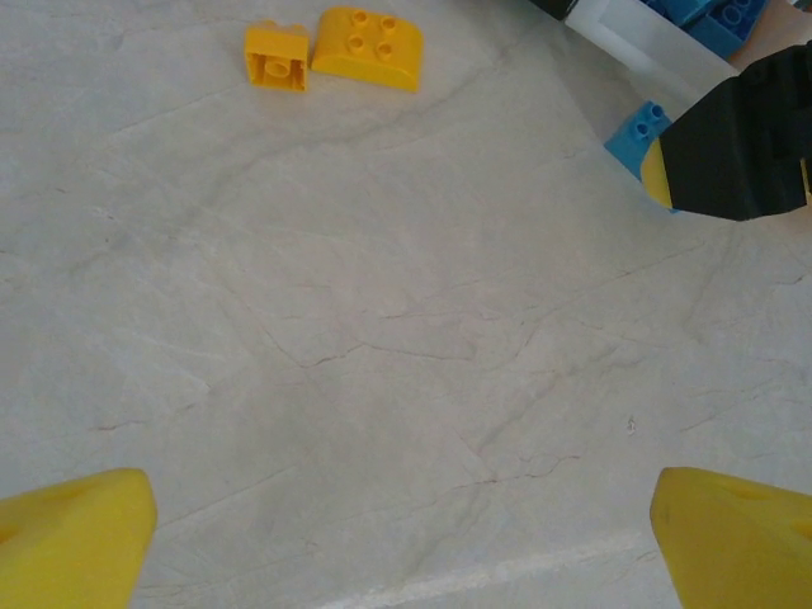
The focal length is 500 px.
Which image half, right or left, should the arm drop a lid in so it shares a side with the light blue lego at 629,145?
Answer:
Right
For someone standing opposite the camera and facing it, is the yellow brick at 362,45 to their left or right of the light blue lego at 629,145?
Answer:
Right
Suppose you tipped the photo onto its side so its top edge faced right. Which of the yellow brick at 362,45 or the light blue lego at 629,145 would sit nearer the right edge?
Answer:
The yellow brick
